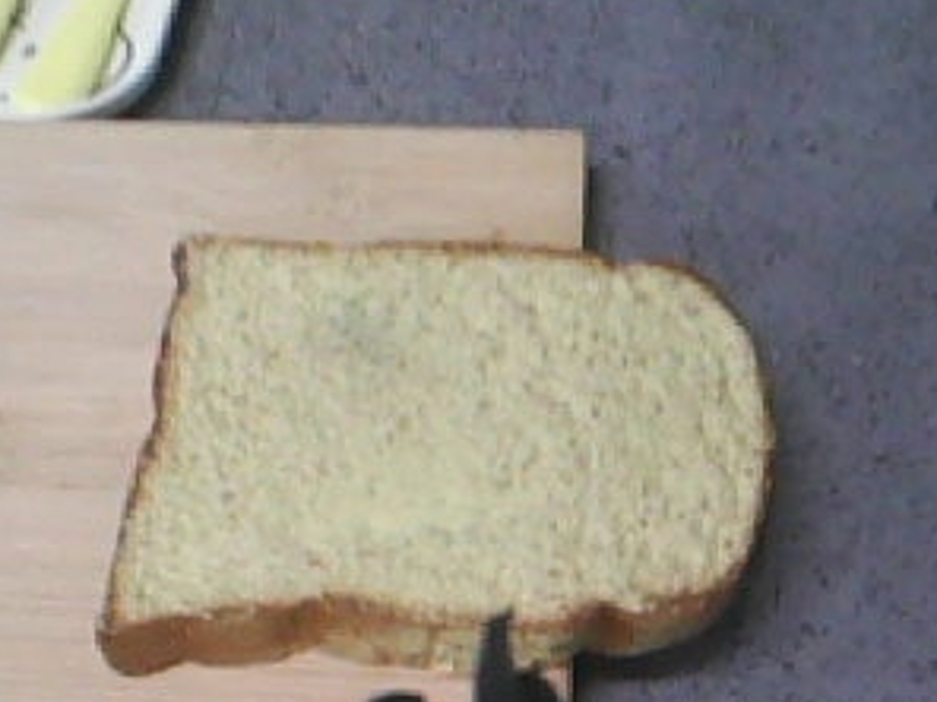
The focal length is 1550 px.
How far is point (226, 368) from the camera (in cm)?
36.7
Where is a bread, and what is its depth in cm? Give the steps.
Pixel: (416, 441)
Endpoints: (145, 454), (768, 470)
Span in pixels = sqrt((768 - 145)^2 + (470 - 454)^2) = 623 px
Real span: about 13.9 cm
Depth = focal length * real span / span in pixels = 1550 * 13.9 / 623 = 34.6 cm
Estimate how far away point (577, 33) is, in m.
0.489
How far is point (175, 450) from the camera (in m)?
0.352
